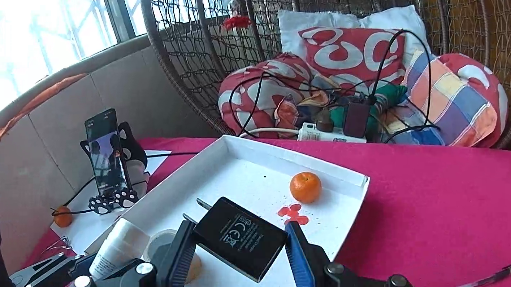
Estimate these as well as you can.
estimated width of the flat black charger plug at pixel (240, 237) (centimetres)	3
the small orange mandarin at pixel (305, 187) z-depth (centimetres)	26
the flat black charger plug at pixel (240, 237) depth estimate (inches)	4
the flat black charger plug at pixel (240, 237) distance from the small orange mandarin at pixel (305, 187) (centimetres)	17
